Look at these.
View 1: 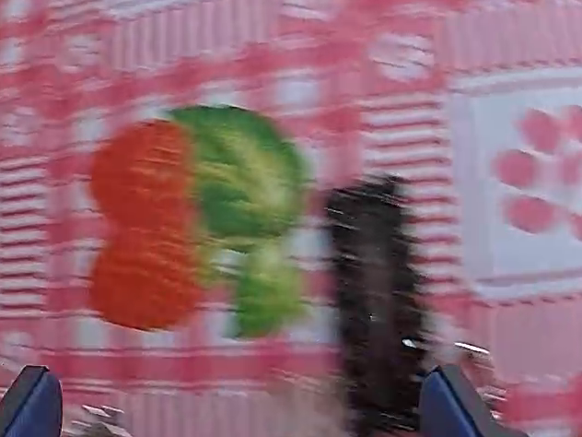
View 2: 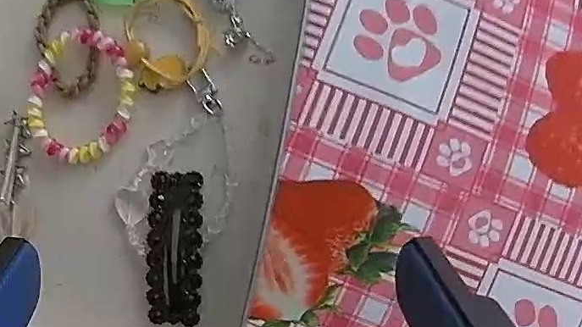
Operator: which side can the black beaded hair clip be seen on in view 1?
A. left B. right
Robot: B. right
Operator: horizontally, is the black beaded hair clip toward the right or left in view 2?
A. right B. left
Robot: B. left
